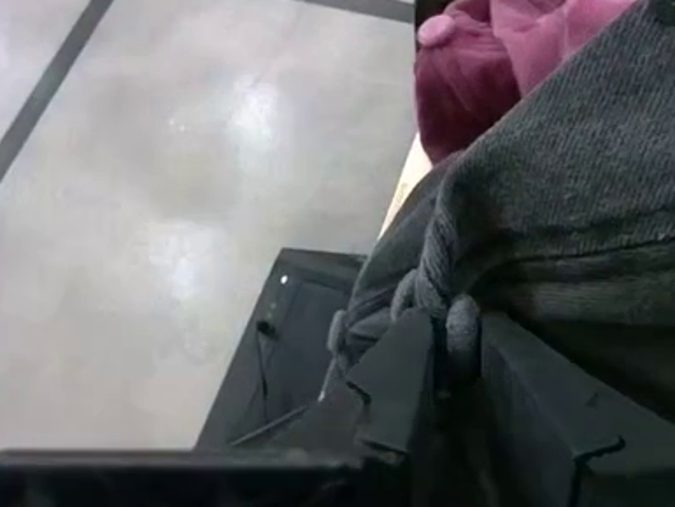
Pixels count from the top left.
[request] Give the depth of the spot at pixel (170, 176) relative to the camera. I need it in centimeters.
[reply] about 154.2 cm
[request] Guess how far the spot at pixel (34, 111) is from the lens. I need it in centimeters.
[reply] about 172.6 cm
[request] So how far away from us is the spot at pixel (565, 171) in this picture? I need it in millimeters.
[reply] about 96 mm
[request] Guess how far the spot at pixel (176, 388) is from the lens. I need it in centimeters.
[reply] about 133.2 cm
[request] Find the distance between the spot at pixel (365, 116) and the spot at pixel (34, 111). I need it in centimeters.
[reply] about 96.9 cm
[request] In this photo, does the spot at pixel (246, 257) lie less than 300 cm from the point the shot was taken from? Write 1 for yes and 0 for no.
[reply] 1
